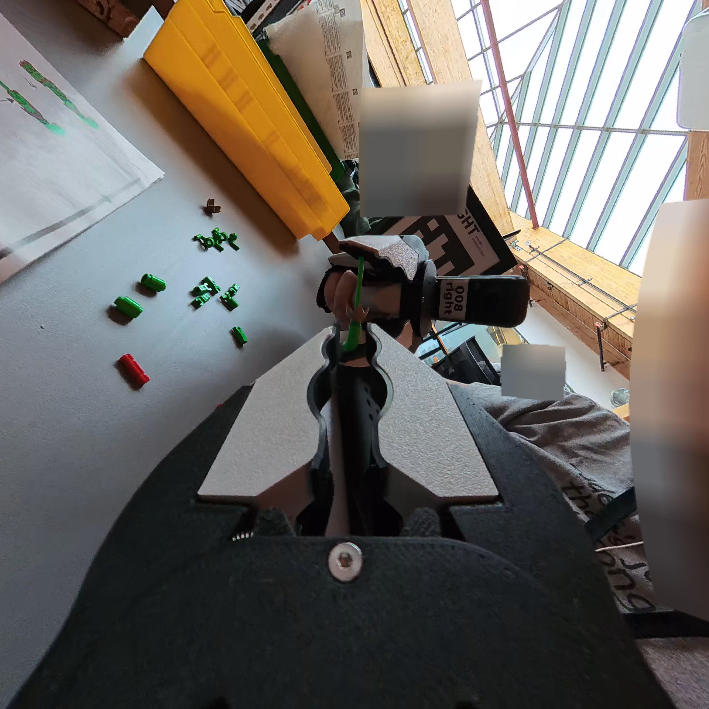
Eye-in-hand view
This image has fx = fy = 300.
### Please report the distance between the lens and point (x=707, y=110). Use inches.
61.1 inches

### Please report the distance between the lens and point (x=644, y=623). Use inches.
8.5 inches

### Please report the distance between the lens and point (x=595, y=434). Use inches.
13.7 inches

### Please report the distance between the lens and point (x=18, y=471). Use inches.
3.6 inches

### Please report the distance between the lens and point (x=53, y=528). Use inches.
3.7 inches

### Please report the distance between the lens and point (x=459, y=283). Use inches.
11.2 inches

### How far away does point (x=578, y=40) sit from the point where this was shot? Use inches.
186.7 inches

